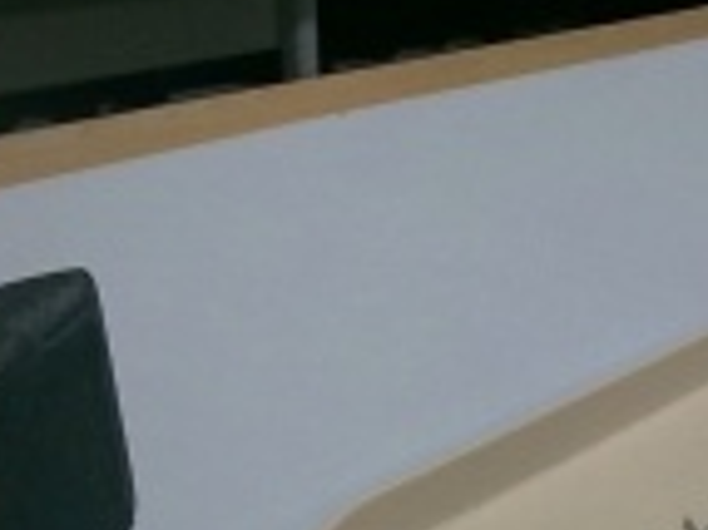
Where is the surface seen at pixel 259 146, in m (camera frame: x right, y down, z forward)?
(-0.035, -0.047, 0.451)

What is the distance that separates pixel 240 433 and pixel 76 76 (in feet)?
5.36

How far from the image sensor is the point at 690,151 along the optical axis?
0.45 m

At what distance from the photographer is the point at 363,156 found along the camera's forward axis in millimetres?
440

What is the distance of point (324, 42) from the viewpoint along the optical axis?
7.111 feet

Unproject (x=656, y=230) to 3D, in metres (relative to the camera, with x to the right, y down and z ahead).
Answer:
(0.108, -0.013, 0.378)

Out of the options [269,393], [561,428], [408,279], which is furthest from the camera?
[408,279]

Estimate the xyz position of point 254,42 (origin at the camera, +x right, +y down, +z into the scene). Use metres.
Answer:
(-0.154, -0.372, 1.921)

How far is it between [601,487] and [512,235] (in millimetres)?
144

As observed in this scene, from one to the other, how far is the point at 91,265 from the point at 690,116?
27.3 centimetres

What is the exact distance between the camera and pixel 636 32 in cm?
66.9

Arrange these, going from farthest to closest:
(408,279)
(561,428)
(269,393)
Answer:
1. (408,279)
2. (269,393)
3. (561,428)

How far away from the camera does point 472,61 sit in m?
0.62

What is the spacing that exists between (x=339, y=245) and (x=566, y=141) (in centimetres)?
13.7

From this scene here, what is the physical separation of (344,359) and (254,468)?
0.05 metres

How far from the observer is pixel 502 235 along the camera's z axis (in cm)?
37.5

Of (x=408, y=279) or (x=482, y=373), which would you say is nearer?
(x=482, y=373)

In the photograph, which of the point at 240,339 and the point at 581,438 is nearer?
the point at 581,438

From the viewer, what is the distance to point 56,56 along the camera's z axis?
179.5cm

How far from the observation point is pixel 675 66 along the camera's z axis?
0.55 meters

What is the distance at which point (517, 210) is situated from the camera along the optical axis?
1.286ft

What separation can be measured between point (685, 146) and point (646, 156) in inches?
0.98
